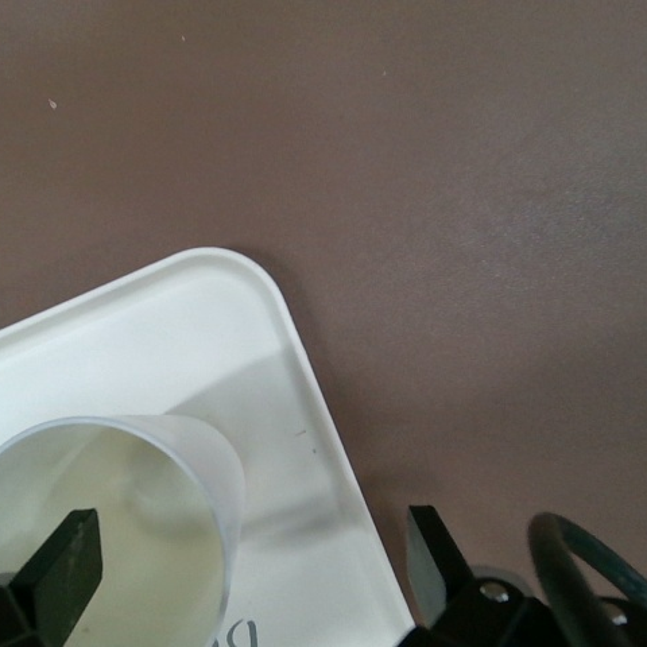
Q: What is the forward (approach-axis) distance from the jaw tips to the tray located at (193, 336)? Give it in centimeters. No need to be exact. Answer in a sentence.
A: The approach depth from the fingertips to the tray located at (193, 336) is about 6 cm.
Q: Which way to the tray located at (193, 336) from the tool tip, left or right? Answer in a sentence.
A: From the hand's current position, the tray located at (193, 336) is to the left.
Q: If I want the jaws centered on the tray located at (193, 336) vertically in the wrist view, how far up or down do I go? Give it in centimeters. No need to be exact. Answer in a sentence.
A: For the arm to point straight at the tray located at (193, 336), its up/down shift in the gripper's own frame is 5 cm up.
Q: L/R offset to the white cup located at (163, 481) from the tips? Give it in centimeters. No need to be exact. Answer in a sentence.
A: The horizontal offset in the image from the tool tip to the white cup located at (163, 481) is 4 cm left.
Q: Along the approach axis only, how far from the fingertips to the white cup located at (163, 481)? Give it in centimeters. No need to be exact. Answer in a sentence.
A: To be level with the white cup located at (163, 481), the gripper must still advance 5 cm.
